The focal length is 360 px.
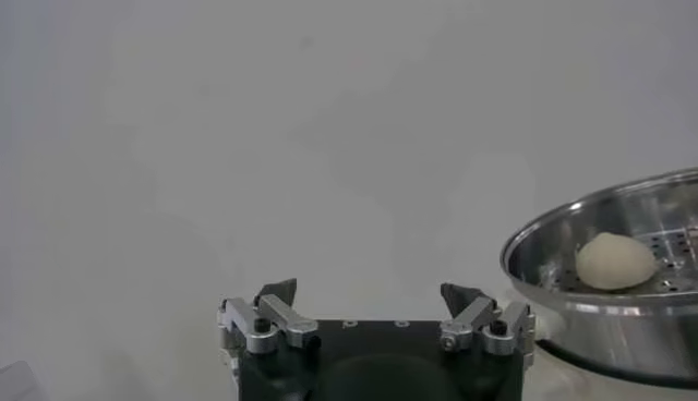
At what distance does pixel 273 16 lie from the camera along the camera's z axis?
27.06 inches

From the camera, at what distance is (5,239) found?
0.65 meters

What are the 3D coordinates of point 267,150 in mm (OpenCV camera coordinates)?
(-154, -105, 679)

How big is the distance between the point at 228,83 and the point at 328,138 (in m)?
0.22

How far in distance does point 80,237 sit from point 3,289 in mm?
161

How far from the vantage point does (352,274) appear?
2.260 feet

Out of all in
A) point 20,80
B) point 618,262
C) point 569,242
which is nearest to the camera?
point 618,262

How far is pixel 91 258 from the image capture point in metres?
0.66

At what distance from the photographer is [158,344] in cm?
66.5

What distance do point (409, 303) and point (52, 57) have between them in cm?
81.6

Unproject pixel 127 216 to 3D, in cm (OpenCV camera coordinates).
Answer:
(-41.3, 1.8, 66.5)

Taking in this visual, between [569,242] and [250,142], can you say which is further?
[250,142]

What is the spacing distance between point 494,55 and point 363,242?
0.44 m

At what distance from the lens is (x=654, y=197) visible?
1.458ft

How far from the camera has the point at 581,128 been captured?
70.8 centimetres

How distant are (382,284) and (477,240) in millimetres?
204

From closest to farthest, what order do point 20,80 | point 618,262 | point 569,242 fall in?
point 618,262 < point 569,242 < point 20,80

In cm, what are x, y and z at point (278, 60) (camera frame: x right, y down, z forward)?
(-13.4, -27.7, 68.1)

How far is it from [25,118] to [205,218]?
378 mm

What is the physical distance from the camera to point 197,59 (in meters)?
0.68

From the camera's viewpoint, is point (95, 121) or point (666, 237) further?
point (95, 121)

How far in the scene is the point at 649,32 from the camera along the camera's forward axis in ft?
2.34
